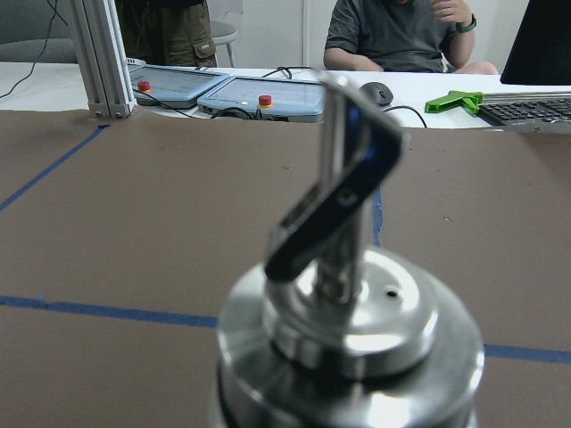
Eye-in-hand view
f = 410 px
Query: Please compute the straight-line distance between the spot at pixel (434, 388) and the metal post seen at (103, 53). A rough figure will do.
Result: around 62 cm
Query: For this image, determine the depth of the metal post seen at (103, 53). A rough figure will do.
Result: around 58 cm
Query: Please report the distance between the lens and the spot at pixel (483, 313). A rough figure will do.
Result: around 31 cm
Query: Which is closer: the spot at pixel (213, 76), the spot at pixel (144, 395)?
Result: the spot at pixel (144, 395)
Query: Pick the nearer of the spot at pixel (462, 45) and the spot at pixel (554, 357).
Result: the spot at pixel (554, 357)
